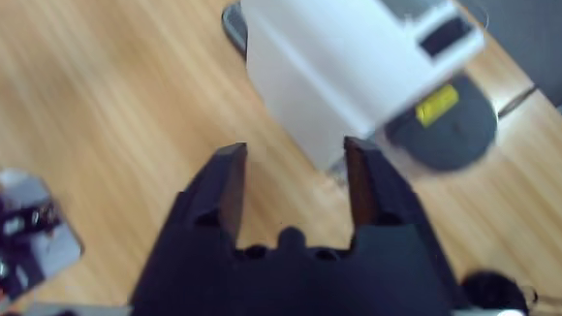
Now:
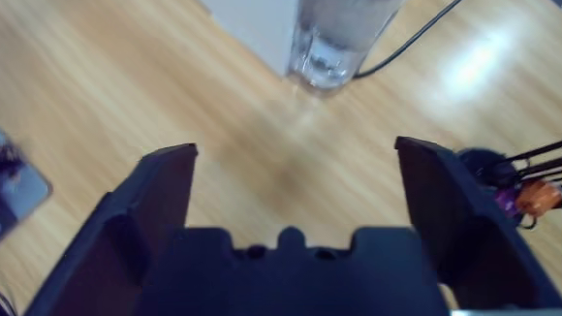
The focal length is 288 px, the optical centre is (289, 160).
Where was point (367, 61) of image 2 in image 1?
hidden
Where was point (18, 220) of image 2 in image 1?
[46, 278]
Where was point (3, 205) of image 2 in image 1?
[33, 261]
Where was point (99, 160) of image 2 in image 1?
[132, 228]
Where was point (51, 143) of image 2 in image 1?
[90, 204]
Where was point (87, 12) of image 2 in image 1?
[147, 77]
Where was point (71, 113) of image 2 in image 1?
[114, 176]
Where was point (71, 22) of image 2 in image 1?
[129, 85]
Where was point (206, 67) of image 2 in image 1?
[248, 150]
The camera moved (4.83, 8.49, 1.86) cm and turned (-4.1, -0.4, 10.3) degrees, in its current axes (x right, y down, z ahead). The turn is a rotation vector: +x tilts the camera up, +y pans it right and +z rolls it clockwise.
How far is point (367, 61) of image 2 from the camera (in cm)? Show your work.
In image 1: hidden, so can't triangulate
Depth ~ 38.5 cm
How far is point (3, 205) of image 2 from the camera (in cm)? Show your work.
In image 1: (33, 261)
Lens distortion: too large to triangulate
Depth ~ 28.8 cm
